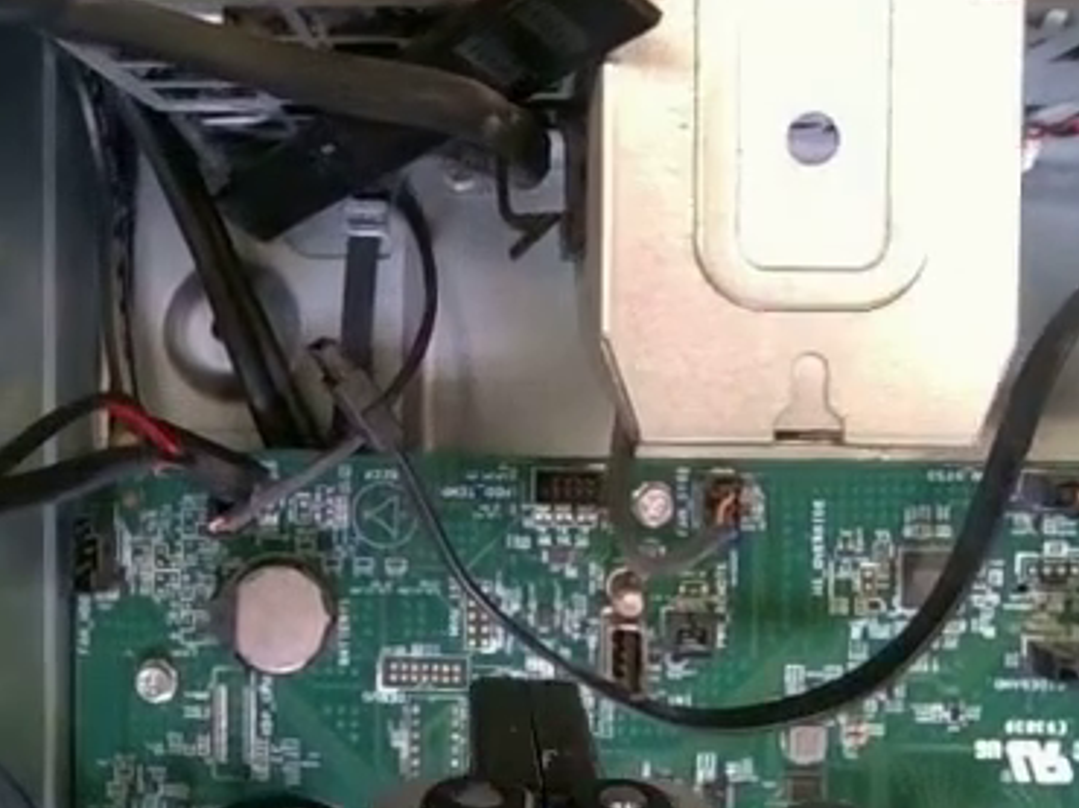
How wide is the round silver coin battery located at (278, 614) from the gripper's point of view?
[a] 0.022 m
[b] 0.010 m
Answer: a
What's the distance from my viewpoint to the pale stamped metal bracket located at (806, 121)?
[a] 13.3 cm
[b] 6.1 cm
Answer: a
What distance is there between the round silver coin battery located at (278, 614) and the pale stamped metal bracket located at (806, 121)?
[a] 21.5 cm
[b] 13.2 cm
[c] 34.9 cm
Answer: b
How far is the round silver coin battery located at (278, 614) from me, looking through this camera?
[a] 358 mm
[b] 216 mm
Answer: b
